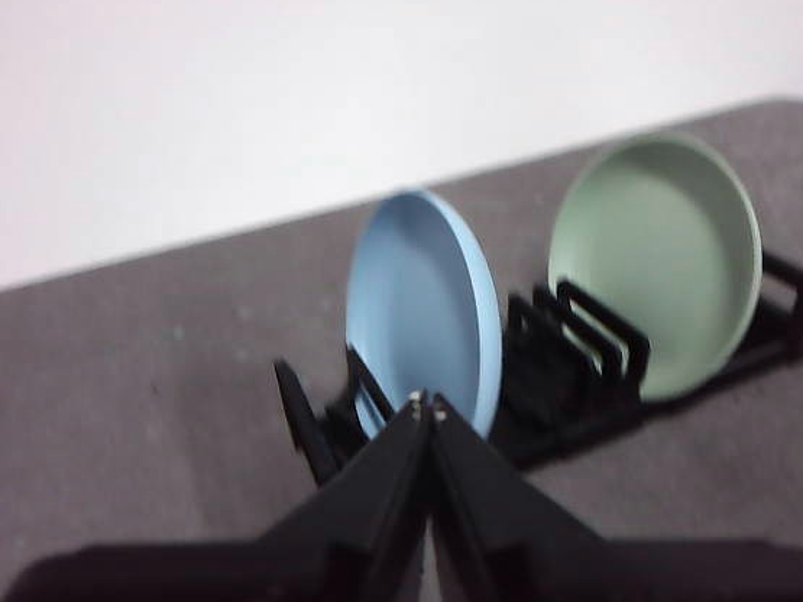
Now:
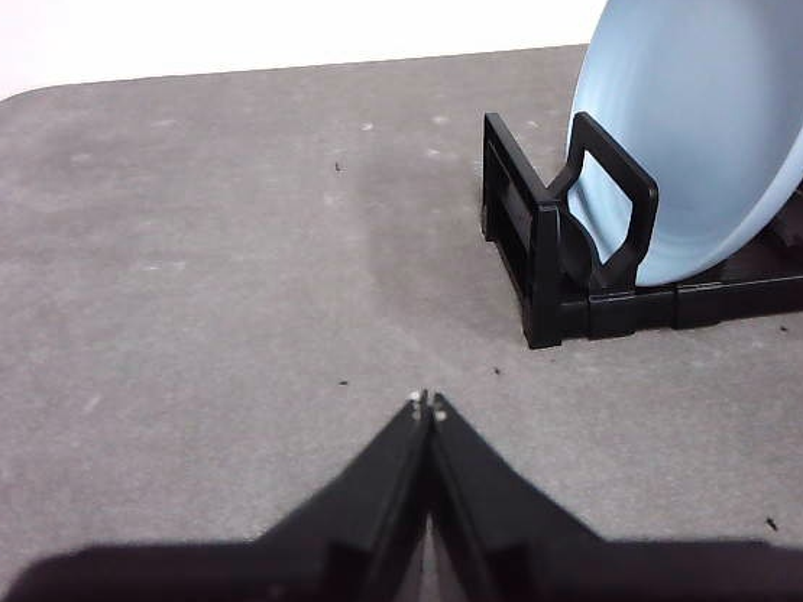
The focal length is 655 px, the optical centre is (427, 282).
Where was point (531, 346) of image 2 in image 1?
hidden
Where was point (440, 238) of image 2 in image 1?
[256, 455]
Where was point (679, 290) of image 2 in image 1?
hidden
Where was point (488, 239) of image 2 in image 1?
[296, 453]
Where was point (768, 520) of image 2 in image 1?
out of view
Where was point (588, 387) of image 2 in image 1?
hidden
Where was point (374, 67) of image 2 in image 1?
[176, 255]
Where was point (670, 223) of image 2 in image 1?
hidden
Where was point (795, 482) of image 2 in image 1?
out of view
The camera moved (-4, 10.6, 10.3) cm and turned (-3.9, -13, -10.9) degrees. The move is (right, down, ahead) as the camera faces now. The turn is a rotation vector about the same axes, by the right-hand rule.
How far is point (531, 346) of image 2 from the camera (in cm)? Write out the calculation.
Same point in image 1: hidden, so can't triangulate
Depth by eye ≈ 31.8 cm
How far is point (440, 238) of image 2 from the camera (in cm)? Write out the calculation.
Same point in image 1: (256, 455)
Lens distortion: small
Without the rotation = (256, 455) rotated by (3.9, 13, 10.9) degrees = (385, 383)
Parallax in y = 383 - 238 = 145 px
Pixels from centre = 383 - 282 = 101 px
Depth = (focal length × move down - pixels from centre × move ahead) / parallax = (655 × 10.6 - 101 × 10.3) / 145 = (6943 - 1040.3) / 145 = 5902.7 / 145 = 40.7 cm
